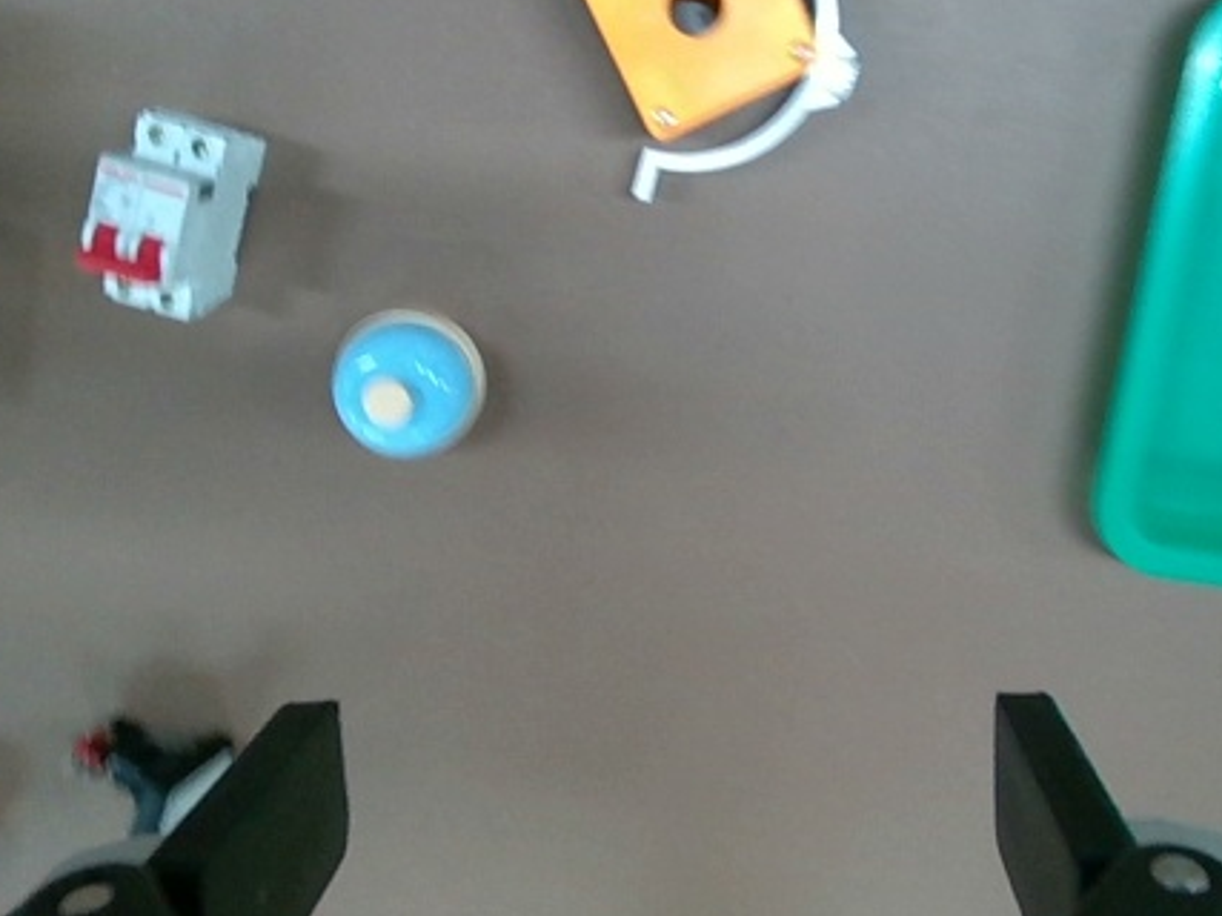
Width-wise, the circuit breaker at (167,210) comes in at 6 centimeters.
